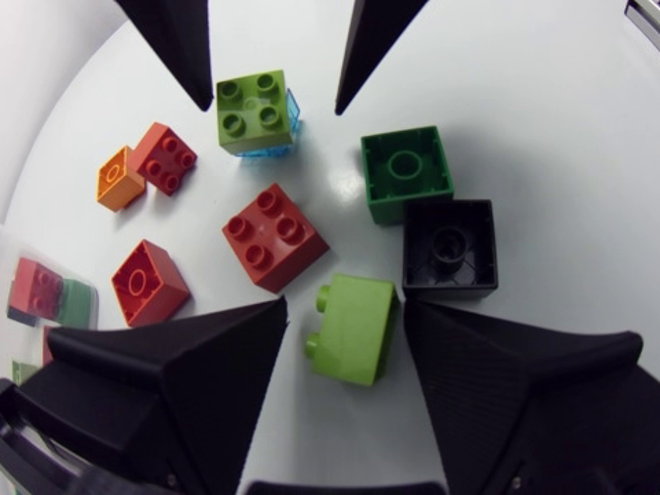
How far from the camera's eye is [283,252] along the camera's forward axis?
0.118m

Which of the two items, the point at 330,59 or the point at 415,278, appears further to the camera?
the point at 330,59

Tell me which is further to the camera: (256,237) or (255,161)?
(255,161)

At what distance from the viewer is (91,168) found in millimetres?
221

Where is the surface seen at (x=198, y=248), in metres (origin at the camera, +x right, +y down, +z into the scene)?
(-0.068, 0.001, 0.153)

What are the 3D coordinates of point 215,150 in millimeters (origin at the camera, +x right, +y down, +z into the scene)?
(-70, -58, 173)

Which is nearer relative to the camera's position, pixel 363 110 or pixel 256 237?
pixel 256 237

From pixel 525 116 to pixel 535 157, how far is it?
0.027 metres

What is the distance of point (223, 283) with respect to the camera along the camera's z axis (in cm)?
14.2

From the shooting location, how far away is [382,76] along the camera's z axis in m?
0.159

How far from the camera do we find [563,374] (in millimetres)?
35

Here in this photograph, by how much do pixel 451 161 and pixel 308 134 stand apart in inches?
2.97

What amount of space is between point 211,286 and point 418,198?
0.103 m

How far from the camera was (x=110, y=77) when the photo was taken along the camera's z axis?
29.6cm

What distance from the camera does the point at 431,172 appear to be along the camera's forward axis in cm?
11.9

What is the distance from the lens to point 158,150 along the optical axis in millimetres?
151

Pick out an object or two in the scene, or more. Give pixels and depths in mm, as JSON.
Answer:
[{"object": "lime brick", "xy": [356, 330], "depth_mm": 89}]

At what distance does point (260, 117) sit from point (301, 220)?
4.7cm
